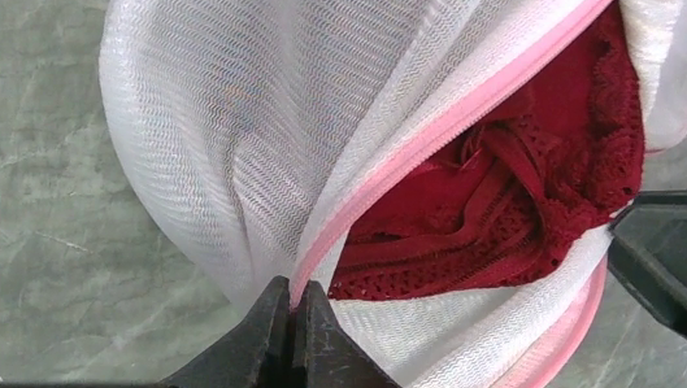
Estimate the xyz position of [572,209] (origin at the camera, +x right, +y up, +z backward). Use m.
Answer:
(0.075, -0.005, -0.188)

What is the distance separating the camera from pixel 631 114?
18.8 cm

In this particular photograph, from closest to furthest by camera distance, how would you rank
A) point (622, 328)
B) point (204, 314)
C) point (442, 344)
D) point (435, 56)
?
point (435, 56) < point (442, 344) < point (204, 314) < point (622, 328)

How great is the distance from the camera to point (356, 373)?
8.3 centimetres

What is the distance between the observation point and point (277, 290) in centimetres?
12.6

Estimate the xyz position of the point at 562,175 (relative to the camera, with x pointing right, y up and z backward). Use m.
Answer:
(0.074, 0.006, -0.191)

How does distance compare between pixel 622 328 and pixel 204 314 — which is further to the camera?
pixel 622 328

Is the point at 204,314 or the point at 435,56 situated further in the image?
the point at 204,314

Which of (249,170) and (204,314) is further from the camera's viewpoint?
(204,314)

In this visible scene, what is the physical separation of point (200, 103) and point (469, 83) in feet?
0.25

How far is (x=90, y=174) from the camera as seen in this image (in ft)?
0.58

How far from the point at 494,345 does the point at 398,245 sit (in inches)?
1.68

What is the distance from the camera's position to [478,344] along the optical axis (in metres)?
0.17

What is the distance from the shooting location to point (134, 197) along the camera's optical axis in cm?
18.6

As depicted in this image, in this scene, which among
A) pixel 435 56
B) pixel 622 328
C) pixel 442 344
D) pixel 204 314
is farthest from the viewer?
pixel 622 328

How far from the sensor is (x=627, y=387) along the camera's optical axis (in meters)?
0.38

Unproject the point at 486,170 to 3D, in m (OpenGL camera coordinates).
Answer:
(0.047, 0.008, -0.190)

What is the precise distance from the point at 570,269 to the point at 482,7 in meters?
0.09

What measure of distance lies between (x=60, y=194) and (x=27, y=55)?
4.3 centimetres

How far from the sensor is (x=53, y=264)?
6.99 inches

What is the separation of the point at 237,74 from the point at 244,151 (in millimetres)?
22

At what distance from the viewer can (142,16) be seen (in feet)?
0.51

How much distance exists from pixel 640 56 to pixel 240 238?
0.455 ft
